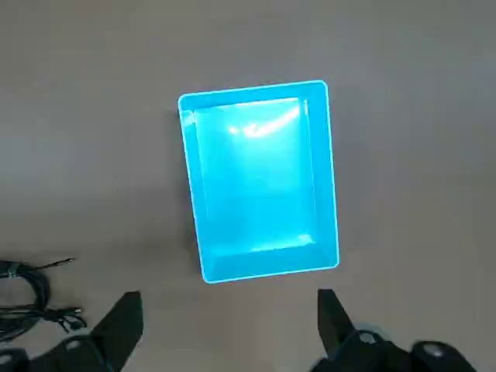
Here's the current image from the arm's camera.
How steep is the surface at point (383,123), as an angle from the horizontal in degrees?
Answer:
0
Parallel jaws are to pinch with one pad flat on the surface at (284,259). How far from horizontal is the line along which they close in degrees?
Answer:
6
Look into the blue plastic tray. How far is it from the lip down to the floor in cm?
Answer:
9
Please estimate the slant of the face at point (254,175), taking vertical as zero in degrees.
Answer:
88
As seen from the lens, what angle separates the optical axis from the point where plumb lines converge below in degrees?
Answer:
8
